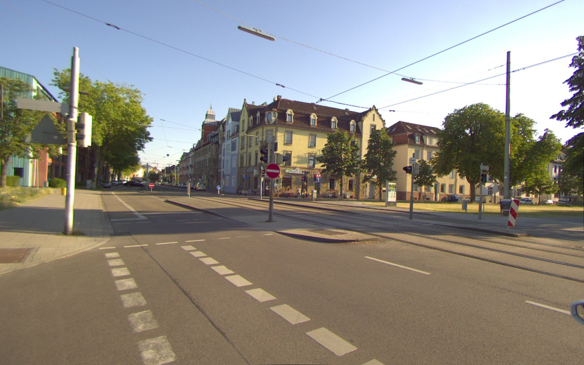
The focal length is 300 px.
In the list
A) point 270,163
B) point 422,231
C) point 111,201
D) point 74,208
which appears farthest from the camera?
point 111,201

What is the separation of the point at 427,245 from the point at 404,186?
57666 mm

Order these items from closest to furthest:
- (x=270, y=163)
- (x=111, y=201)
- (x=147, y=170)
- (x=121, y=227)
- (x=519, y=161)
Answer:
(x=121, y=227) → (x=270, y=163) → (x=111, y=201) → (x=147, y=170) → (x=519, y=161)

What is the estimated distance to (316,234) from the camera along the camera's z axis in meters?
8.19

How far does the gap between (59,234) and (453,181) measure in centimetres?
7410

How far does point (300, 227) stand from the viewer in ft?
31.7

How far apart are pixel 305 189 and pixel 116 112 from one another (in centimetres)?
3142

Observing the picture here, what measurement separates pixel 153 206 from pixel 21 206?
5.40 m

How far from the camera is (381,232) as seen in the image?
958 cm

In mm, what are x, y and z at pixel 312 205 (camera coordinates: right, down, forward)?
(1306, 1458, 21505)

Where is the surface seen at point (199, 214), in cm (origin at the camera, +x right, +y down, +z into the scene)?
(-411, 125, 1303)

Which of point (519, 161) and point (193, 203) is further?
point (519, 161)

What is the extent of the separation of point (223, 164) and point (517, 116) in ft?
191

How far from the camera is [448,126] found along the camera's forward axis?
49.9 meters

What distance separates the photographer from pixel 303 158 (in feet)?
170

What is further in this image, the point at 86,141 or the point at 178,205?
the point at 178,205

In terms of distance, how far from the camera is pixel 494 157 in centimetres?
4565

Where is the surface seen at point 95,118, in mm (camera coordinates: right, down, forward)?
(-29476, -9402, 44385)

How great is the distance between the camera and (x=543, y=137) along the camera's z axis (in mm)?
49057

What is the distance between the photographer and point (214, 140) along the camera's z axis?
7565 centimetres

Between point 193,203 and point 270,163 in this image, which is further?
point 193,203

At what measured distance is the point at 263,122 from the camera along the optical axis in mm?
49558

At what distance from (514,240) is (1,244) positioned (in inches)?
513
